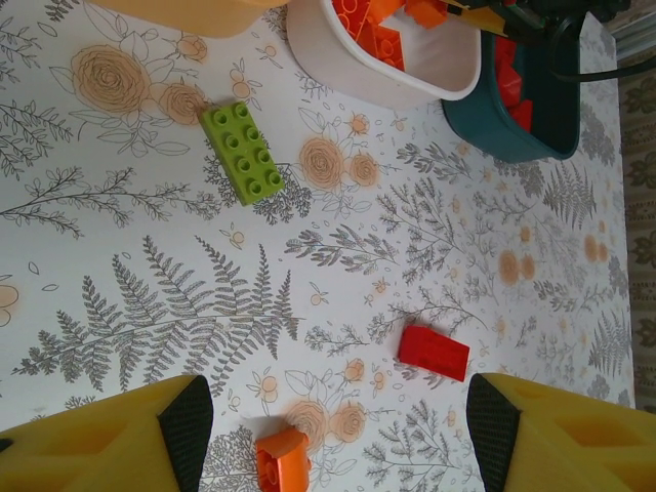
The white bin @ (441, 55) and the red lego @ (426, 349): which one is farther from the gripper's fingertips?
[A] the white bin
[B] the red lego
A
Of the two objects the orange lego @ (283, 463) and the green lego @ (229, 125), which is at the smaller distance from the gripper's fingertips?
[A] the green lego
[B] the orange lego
B
